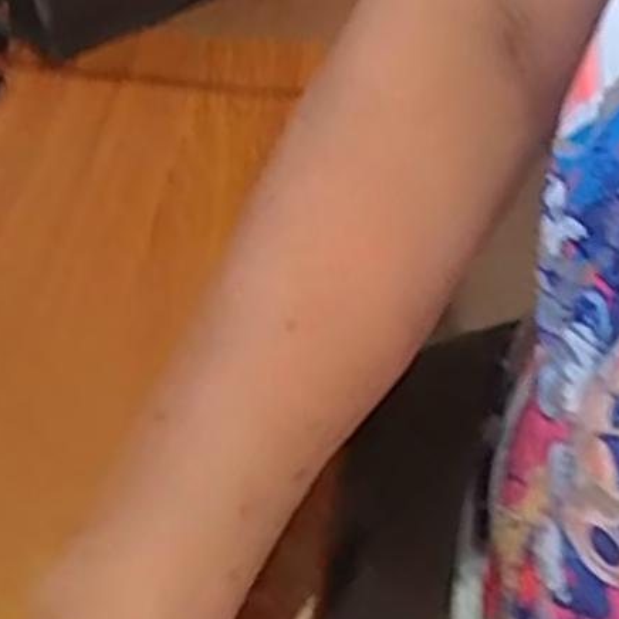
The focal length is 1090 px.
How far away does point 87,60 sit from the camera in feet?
1.665

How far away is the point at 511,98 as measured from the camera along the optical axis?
0.324 m

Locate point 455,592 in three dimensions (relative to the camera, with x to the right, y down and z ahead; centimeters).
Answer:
(5.8, 11.2, 44.4)

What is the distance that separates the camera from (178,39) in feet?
1.680

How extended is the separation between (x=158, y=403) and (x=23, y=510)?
0.313 feet

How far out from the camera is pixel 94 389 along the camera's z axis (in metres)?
0.404

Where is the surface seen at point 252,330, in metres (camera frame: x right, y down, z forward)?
(-0.016, 0.005, 0.308)

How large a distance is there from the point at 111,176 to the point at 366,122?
0.180m

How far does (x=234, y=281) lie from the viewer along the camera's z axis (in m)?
0.316

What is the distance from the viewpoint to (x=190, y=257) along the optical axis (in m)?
0.436

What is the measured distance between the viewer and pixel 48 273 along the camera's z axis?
43.4cm

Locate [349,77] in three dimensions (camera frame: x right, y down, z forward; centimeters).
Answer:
(1.2, -6.9, 32.1)

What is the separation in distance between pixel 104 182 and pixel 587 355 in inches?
9.53

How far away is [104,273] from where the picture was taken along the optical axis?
1.422ft

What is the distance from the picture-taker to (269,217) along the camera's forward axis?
1.043 ft
